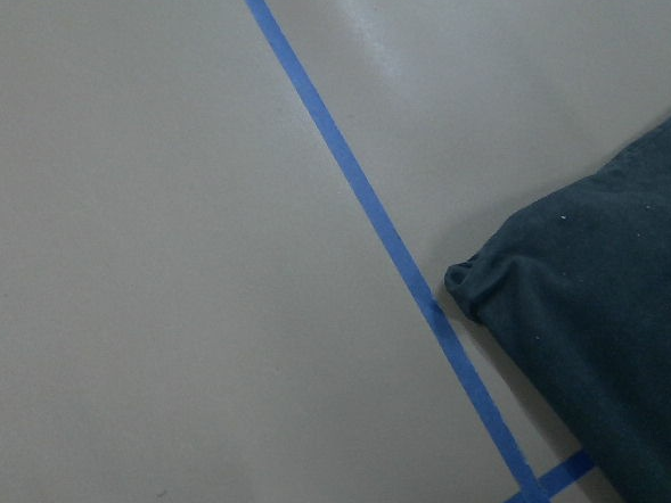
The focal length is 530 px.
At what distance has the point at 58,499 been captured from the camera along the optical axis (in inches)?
8.32

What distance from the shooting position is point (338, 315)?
0.833 ft

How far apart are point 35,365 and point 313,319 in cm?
12.1

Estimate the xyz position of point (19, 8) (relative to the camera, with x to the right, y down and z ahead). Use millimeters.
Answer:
(-167, -128, 284)

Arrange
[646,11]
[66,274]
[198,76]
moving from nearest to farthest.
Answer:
[66,274]
[198,76]
[646,11]

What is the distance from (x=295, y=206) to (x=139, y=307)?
8.8 centimetres

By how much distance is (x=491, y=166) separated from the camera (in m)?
0.295

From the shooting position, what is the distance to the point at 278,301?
0.252m

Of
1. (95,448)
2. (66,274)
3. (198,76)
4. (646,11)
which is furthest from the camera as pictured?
(646,11)

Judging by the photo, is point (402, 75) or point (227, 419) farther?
point (402, 75)

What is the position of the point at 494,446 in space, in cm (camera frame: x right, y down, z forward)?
(7.4, 9.1, 24.4)

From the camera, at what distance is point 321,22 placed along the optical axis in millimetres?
311

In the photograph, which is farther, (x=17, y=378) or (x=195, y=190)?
(x=195, y=190)

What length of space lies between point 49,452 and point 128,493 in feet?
0.119

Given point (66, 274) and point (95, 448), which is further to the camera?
point (66, 274)

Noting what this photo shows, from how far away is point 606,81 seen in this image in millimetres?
330

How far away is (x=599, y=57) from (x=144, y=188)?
0.288 m

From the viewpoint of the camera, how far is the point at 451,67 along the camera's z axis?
12.38 inches

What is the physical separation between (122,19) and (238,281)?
16.1cm

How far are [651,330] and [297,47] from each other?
0.790 feet

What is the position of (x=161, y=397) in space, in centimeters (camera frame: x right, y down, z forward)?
(-7.5, 6.3, 23.0)

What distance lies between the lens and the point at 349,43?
1.013 feet

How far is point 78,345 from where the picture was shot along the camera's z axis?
232 millimetres
